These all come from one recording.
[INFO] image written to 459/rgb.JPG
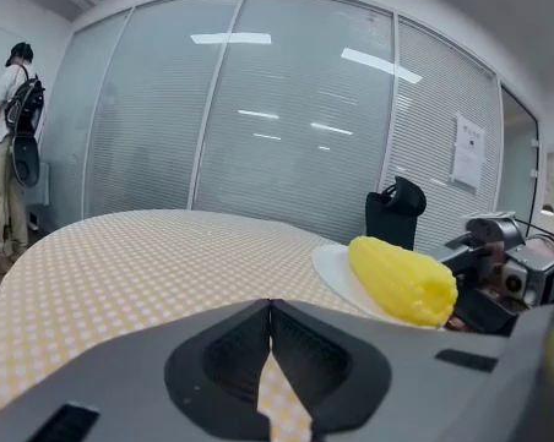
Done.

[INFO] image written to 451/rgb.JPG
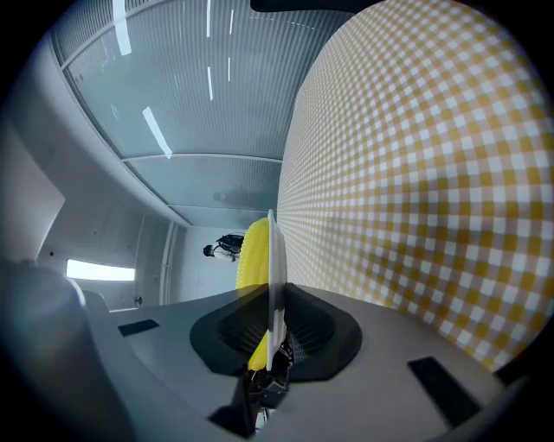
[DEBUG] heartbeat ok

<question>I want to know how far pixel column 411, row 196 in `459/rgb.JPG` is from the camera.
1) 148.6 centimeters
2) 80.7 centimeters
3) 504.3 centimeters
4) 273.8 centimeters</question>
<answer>2</answer>
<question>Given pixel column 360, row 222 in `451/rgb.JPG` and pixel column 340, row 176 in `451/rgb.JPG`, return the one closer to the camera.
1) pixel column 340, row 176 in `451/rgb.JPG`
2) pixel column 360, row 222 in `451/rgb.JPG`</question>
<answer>2</answer>
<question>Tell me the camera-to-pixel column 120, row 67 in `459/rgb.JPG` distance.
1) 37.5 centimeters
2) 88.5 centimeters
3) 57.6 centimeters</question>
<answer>2</answer>
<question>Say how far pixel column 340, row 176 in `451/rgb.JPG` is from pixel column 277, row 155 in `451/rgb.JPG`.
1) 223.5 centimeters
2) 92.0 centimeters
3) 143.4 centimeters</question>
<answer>2</answer>
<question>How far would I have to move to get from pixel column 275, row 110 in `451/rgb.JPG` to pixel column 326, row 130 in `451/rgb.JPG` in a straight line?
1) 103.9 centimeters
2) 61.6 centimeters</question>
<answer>2</answer>
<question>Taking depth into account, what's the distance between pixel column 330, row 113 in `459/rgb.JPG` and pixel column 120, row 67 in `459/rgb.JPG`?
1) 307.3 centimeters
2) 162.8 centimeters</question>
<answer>2</answer>
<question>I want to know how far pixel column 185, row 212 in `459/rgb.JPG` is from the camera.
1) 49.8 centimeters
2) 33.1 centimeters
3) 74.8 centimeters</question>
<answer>3</answer>
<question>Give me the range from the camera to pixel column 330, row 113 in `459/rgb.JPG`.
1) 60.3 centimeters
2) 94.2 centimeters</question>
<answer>2</answer>
